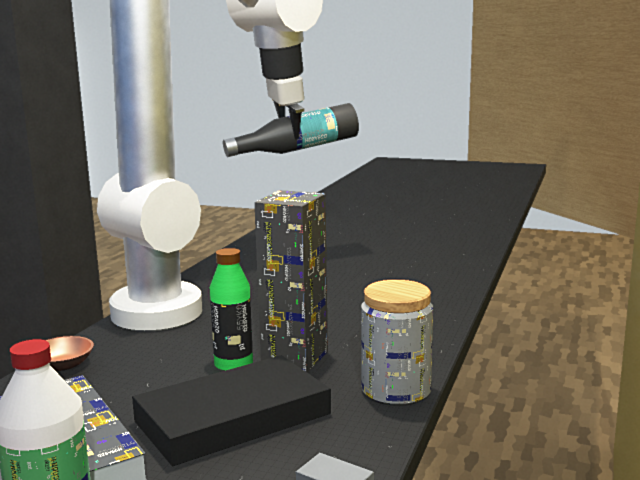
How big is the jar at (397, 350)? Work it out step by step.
Physical span ≈ 14.3 cm
Edges: (397, 280), (397, 405)
Span in pixels = 405 − 280 = 125 px
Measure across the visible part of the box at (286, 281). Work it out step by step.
Physical span ≈ 9.1 cm
Edges: (258, 282), (326, 280)
Span in pixels = √((326 − 258)² + (282 − 280)²) = 68 px
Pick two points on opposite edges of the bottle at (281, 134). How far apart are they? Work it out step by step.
Physical span ≈ 23.5 cm
Edges: (223, 148), (357, 118)
Span in pixels = √((357 − 223)² + (148 − 118)²) = 137 px
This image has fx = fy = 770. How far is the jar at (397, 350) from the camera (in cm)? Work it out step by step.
Distance from the camera = focal length × physical span ÷ span in pixels = 770 × 14.3 ÷ 125 = 88.1 cm
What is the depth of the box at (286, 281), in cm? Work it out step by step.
Distance from the camera = focal length × physical span ÷ span in pixels = 770 × 9.1 ÷ 68 = 103.0 cm
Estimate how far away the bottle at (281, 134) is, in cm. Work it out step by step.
Distance from the camera = focal length × physical span ÷ span in pixels = 770 × 23.5 ÷ 137 = 132.1 cm
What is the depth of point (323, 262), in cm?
98.6
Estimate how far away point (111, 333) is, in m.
1.107
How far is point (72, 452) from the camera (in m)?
0.623
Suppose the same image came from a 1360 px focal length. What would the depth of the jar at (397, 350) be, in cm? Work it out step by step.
Distance from the camera = focal length × physical span ÷ span in pixels = 1360 × 14.3 ÷ 125 = 155.6 cm
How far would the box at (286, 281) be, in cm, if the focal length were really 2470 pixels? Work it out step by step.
Distance from the camera = focal length × physical span ÷ span in pixels = 2470 × 9.1 ÷ 68 = 330.5 cm
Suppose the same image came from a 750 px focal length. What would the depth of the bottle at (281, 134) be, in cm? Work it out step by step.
Distance from the camera = focal length × physical span ÷ span in pixels = 750 × 23.5 ÷ 137 = 128.6 cm
